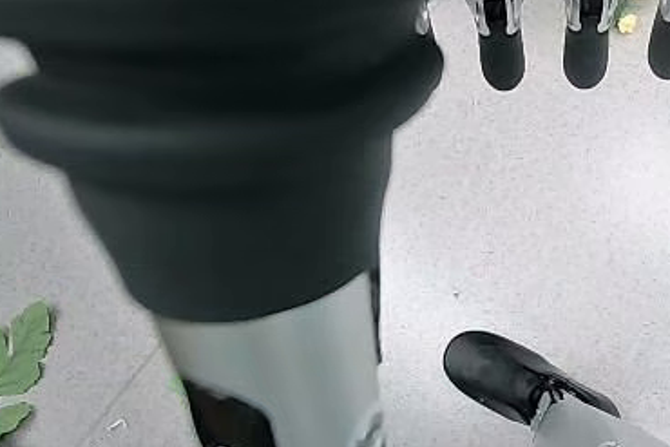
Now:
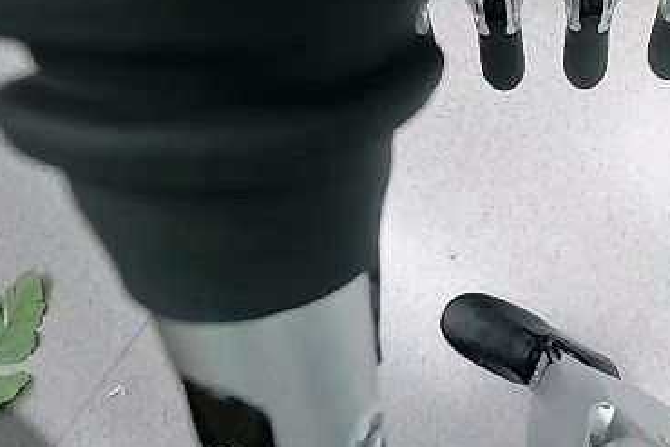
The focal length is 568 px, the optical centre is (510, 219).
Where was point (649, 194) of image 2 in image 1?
[648, 236]
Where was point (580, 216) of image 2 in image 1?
[581, 256]
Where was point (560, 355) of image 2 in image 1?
[562, 395]
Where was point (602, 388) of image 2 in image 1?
[606, 428]
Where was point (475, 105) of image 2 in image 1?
[481, 147]
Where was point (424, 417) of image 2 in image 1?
out of view
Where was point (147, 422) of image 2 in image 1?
out of view
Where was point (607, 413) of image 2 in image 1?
out of view
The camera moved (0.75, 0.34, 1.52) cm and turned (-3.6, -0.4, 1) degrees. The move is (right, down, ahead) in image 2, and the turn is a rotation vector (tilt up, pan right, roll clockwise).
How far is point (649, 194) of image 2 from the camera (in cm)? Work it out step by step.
Same point in image 1: (648, 236)
Lens distortion: small
Corrected for the turn = (648, 236) rotated by (3.6, 0.4, -1) degrees = (652, 198)
Parallax in y = 198 - 194 = 4 px, too small to triangulate
Depth by eye ≈ 59.2 cm
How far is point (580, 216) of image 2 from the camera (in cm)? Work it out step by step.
Same point in image 1: (581, 256)
Lens distortion: small
Corrected for the turn = (581, 256) rotated by (3.6, 0.4, -1) degrees = (585, 219)
Parallax in x = 585 - 580 = 5 px, too small to triangulate
Depth by eye ≈ 59.3 cm
